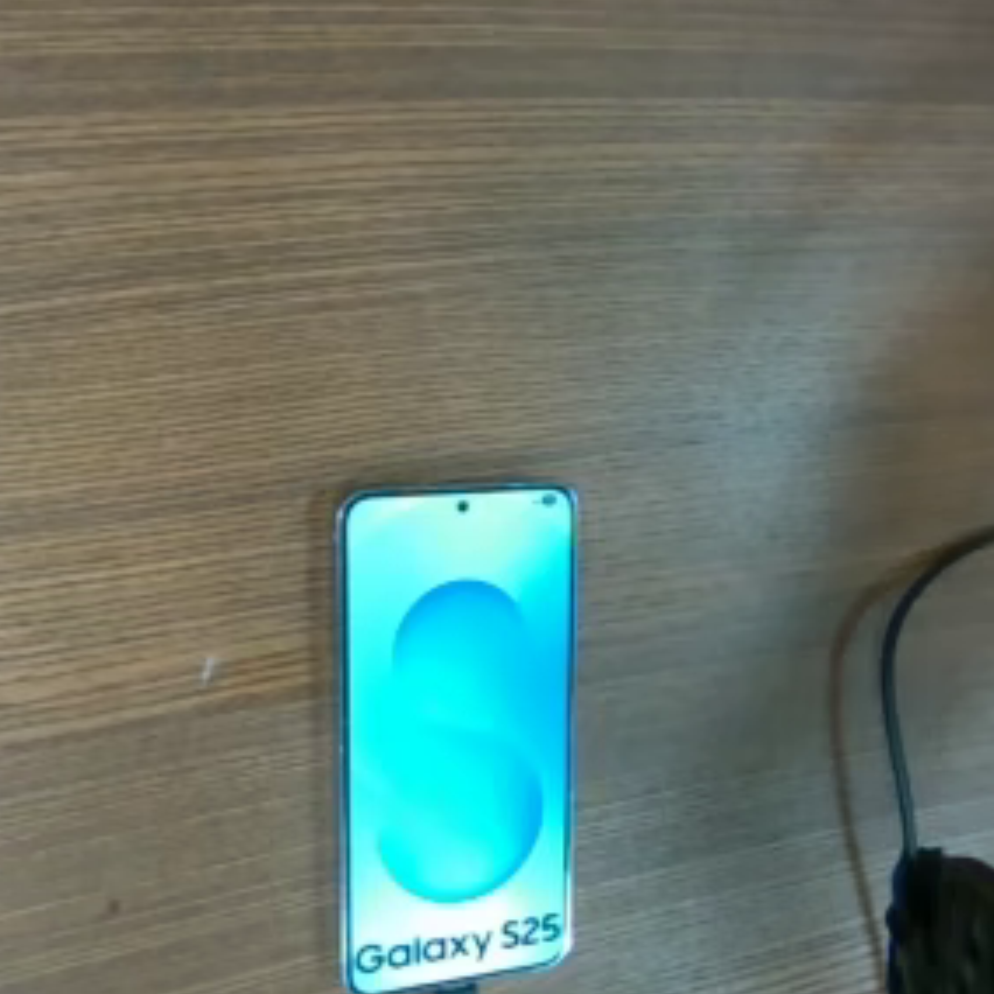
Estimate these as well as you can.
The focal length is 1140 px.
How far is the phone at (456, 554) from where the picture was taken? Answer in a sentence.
The phone at (456, 554) has a depth from the camera of 31.2 cm.
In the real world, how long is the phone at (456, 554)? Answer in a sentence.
Lengthwise, the phone at (456, 554) comes in at around 14.4 cm.
